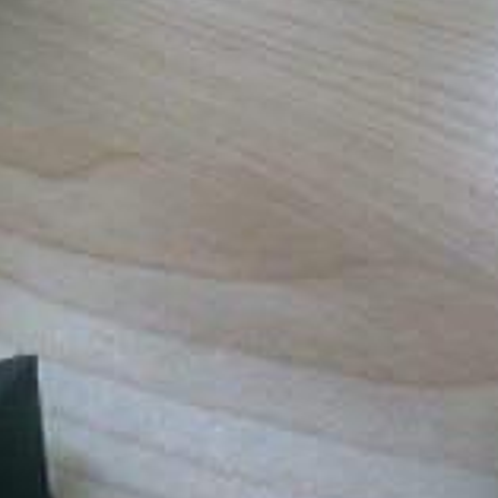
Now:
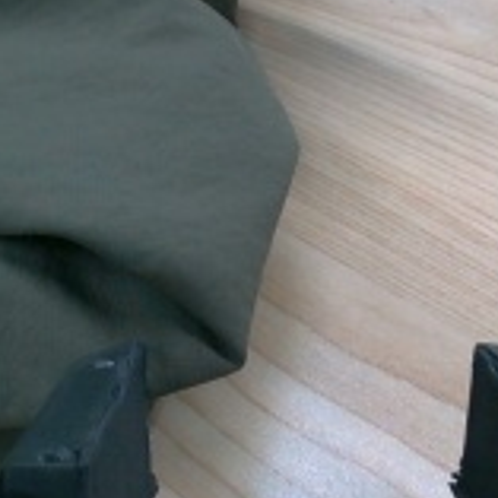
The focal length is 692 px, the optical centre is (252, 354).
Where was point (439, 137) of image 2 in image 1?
out of view
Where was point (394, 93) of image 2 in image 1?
out of view
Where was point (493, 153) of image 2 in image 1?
out of view
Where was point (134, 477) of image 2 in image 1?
on the gripper
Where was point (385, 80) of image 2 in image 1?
out of view
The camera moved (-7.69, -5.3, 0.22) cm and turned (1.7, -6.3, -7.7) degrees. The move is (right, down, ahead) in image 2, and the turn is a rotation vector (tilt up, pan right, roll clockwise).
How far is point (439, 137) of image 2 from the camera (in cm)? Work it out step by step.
In image 1: out of view, so can't triangulate
Depth by eye ≈ 18.1 cm
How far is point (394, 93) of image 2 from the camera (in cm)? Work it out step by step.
In image 1: out of view, so can't triangulate
Depth by eye ≈ 19.0 cm
